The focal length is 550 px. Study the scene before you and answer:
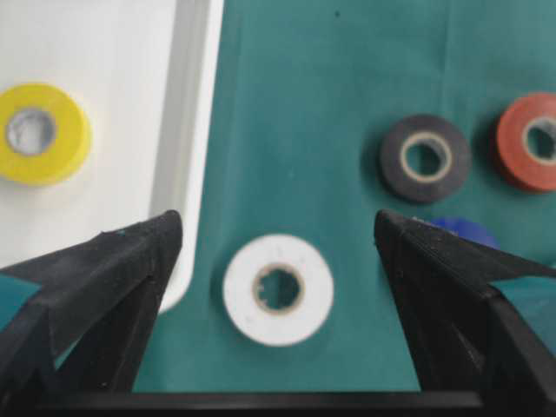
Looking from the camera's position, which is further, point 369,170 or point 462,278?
point 369,170

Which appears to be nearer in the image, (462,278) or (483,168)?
(462,278)

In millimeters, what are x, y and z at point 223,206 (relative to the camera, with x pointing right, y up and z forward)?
(-34, -1, 408)

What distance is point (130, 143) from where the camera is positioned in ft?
1.359

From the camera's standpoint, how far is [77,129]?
394 millimetres

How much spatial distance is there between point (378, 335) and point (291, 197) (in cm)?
11.8

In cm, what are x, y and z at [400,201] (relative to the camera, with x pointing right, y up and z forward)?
(9.8, 0.2, 41.2)

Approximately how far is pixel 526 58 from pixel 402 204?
0.510ft

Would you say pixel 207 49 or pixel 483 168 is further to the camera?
pixel 483 168

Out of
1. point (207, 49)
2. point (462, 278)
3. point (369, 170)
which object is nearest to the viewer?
point (462, 278)

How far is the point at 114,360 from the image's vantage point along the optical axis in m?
0.128

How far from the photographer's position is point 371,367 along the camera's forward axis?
393 millimetres

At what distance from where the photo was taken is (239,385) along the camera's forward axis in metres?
0.389

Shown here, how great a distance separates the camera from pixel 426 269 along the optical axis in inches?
4.76

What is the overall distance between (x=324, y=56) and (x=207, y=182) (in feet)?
0.438

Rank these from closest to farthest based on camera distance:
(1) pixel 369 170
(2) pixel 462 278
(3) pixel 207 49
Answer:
1. (2) pixel 462 278
2. (3) pixel 207 49
3. (1) pixel 369 170

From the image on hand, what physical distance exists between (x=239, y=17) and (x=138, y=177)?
0.148 m

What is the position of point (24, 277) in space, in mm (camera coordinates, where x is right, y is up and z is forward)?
(-47, -14, 106)

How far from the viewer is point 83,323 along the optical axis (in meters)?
0.105

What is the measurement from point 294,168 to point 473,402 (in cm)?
32.8

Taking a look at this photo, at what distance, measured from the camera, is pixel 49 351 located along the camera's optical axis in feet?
0.303

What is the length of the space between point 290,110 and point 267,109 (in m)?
0.018

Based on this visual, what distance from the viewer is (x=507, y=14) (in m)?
0.437
